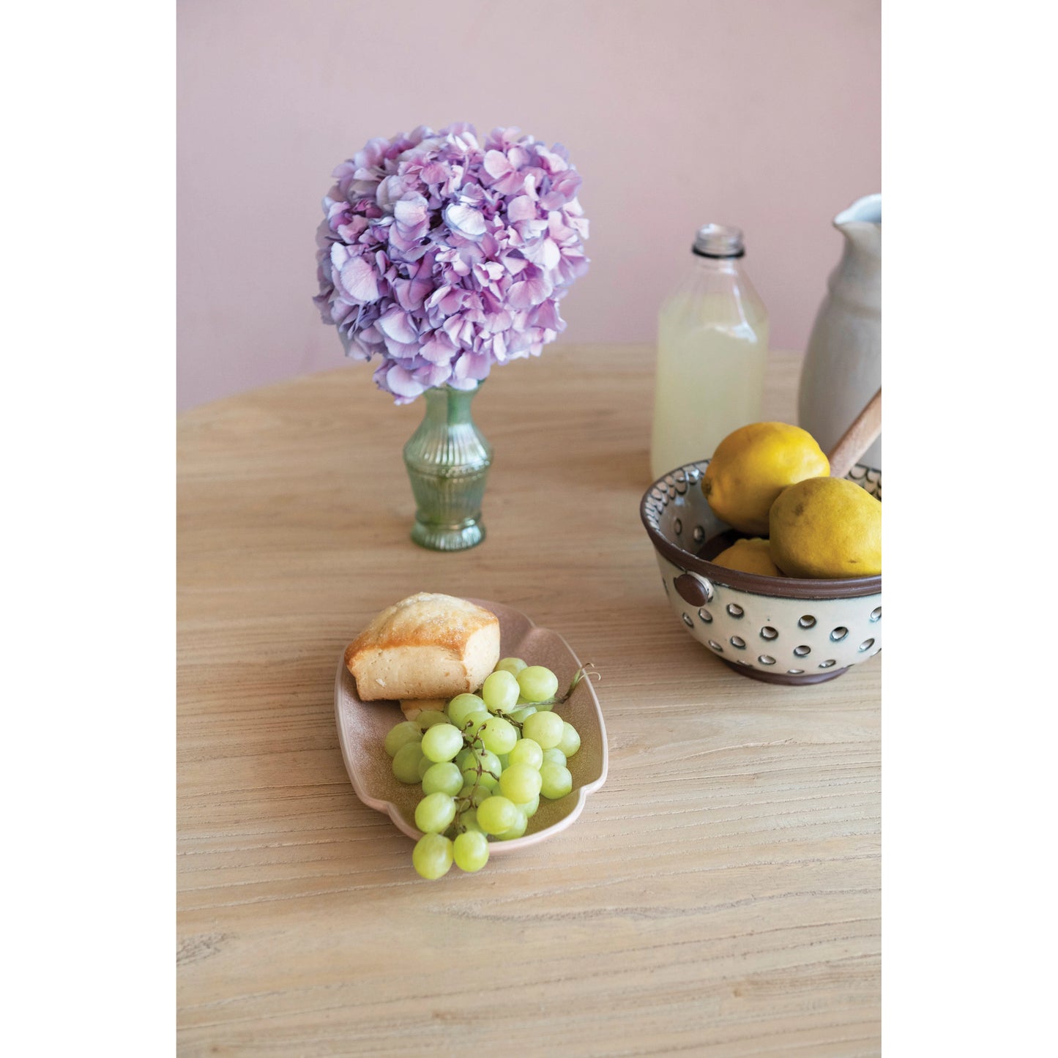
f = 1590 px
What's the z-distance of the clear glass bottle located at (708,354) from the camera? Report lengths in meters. about 1.180 m
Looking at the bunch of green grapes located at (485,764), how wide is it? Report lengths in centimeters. about 8.1 cm
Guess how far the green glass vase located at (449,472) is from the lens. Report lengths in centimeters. about 110.5 cm
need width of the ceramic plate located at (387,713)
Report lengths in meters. about 0.144 m
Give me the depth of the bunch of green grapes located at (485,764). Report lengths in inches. about 33.4 in
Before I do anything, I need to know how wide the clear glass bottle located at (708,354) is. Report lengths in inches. about 3.1 in
